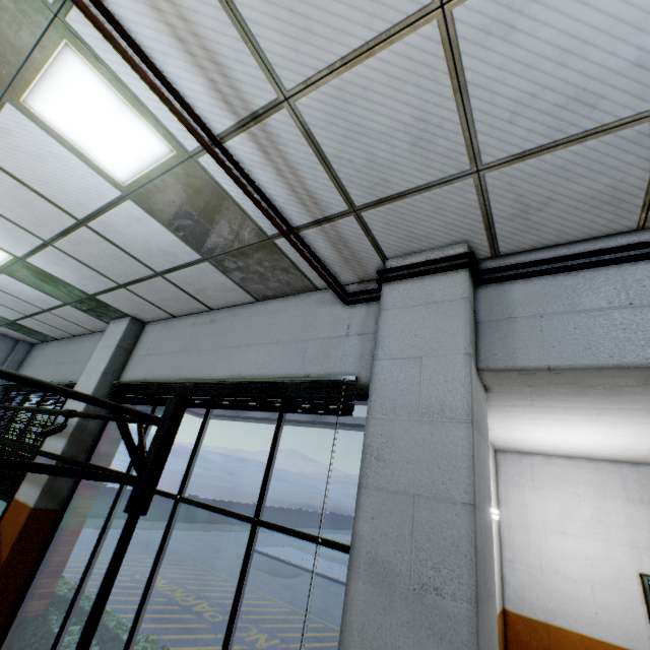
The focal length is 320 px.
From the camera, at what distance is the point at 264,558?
15.1m

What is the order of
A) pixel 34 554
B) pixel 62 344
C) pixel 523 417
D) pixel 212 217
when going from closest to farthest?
pixel 212 217 → pixel 523 417 → pixel 34 554 → pixel 62 344

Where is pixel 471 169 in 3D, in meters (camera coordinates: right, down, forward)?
(0.93, -0.99, 2.06)

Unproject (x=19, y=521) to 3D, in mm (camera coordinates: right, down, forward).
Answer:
(-3819, 2459, 4066)

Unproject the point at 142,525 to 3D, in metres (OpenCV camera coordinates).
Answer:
(-9.38, 10.32, 16.72)

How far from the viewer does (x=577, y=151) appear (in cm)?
185

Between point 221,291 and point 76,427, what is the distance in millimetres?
2882

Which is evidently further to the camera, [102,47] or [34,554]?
[34,554]

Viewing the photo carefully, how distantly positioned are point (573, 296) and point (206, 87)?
2.71 m

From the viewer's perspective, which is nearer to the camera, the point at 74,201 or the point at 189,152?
the point at 189,152

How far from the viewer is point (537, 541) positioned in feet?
12.9

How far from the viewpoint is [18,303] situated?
5.75 meters

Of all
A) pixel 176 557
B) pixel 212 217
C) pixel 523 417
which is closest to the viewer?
pixel 212 217

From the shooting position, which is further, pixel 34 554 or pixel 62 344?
pixel 62 344

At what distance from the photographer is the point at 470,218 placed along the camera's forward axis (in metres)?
2.40

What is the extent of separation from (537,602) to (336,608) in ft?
29.8

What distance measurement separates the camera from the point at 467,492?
70.9 inches

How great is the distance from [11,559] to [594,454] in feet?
23.0

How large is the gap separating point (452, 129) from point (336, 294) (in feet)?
5.31

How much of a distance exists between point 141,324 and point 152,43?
4.51 meters

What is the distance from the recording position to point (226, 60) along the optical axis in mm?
1766

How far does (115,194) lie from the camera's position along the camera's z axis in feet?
9.36

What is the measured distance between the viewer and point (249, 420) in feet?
17.5
